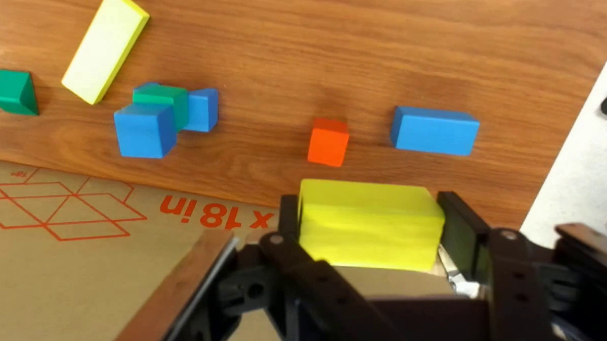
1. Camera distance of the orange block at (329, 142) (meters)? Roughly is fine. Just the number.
0.30
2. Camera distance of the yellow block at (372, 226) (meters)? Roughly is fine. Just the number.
0.15
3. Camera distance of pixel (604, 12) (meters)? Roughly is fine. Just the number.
0.27
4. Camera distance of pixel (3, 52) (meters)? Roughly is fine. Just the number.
0.32
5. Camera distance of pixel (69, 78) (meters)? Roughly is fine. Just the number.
0.31
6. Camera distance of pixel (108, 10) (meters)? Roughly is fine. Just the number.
0.28
